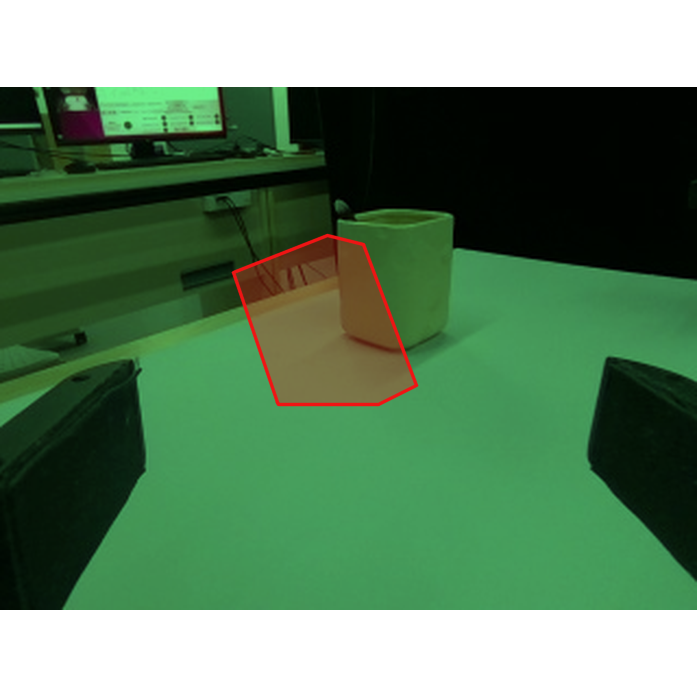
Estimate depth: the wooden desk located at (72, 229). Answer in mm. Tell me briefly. Roughly 1255 mm from the viewpoint.
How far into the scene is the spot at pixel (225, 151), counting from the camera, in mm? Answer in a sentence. It's about 1765 mm away.
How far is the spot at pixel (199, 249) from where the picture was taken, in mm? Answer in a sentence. It's about 1560 mm away.
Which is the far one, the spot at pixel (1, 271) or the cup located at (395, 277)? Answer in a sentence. The spot at pixel (1, 271) is farther.
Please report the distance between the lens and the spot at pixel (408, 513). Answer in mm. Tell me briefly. 242 mm.
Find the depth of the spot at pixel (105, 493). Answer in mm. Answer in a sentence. That's 77 mm.
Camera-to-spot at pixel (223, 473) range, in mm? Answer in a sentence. I'd say 273 mm.
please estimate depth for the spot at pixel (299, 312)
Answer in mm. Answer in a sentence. The depth is 522 mm.
